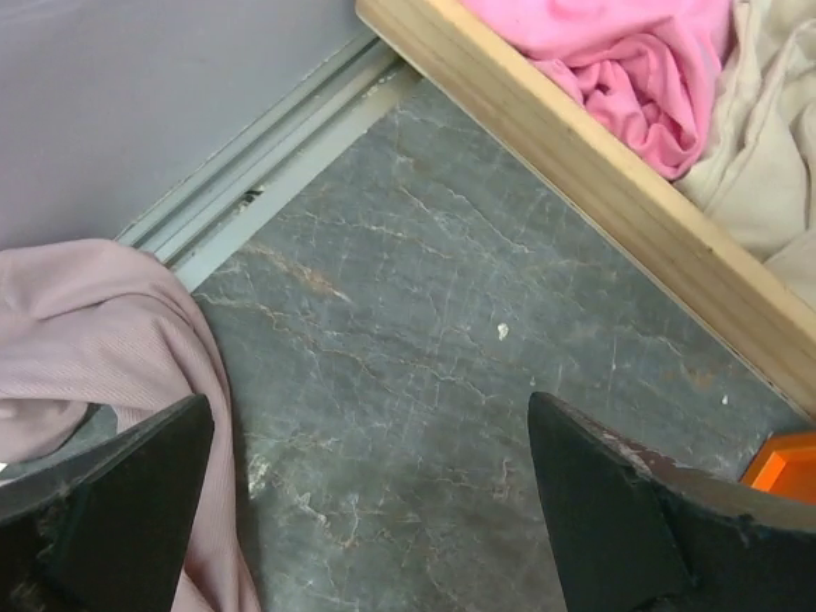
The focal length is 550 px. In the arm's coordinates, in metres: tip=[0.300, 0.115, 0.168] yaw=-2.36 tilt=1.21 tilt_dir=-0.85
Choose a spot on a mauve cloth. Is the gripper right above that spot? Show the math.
Mauve cloth: at (73, 337)
Going straight down, the gripper lands at: (331, 463)
Offset right in the image ≈ -0.125 m
Offset up in the image ≈ 0.053 m
Image right, in the arm's axes = (cos(yaw), sin(yaw)) = (cos(-2.36), sin(-2.36)) = (-0.710, -0.704)
Image up, in the arm's axes = (-sin(yaw), cos(yaw)) = (0.704, -0.710)
Move = offset right × image right + offset up × image up = -0.125 × (-0.710, -0.704) + 0.053 × (0.704, -0.710) = (0.126, 0.050) m
Goal = tip + move = (0.300, 0.115) + (0.126, 0.050) = (0.426, 0.165) m
Distance to move = √(0.126² + 0.050²) = 0.136 m
Lined up (within 0.02 m)? 0.136 ≥ 0.02, so no
